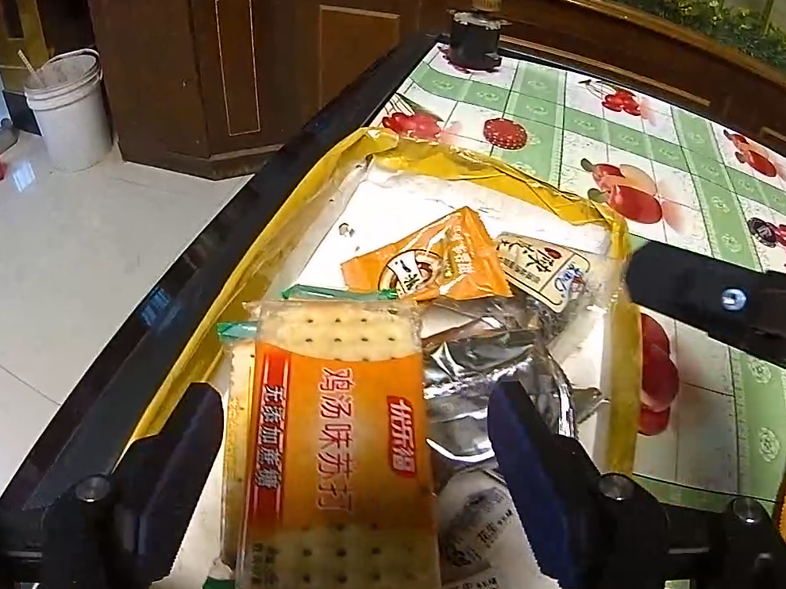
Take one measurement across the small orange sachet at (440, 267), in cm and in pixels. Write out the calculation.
Real size ≈ 7.0 cm
Edges: (369, 291), (497, 248)
Size in pixels = sqrt((497 - 369)^2 + (291 - 248)^2) = 135 px
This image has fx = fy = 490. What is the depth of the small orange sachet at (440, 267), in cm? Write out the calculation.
Depth = focal length * real size / size in pixels = 490 * 7.0 / 135 = 25.4 cm
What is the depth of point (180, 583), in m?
0.159
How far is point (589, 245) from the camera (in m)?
0.294
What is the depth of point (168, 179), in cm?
160.6
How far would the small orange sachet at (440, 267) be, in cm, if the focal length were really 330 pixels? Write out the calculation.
Depth = focal length * real size / size in pixels = 330 * 7.0 / 135 = 17.1 cm
